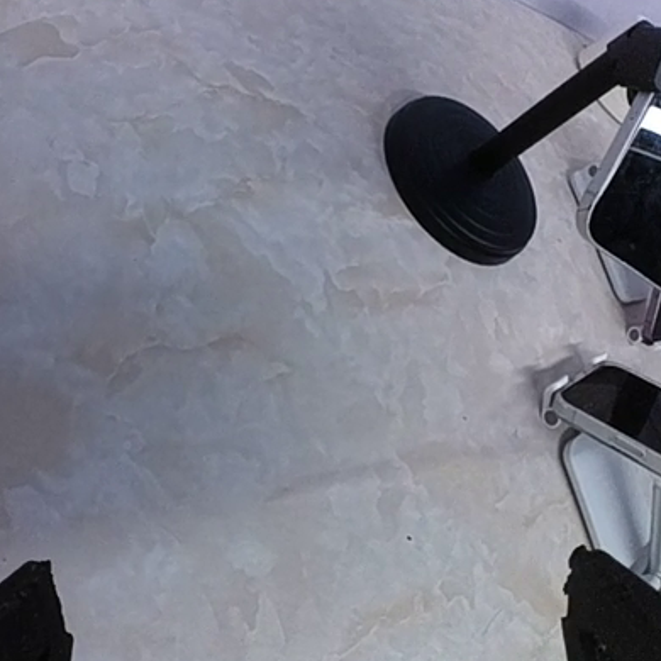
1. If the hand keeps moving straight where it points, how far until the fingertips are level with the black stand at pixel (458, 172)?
268 millimetres
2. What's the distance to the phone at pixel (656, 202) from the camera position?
194 millimetres
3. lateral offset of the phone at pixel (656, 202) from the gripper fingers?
129 millimetres to the right
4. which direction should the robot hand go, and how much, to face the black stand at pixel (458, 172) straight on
87 millimetres to the right / 8 millimetres up
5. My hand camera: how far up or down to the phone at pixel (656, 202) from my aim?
35 millimetres up
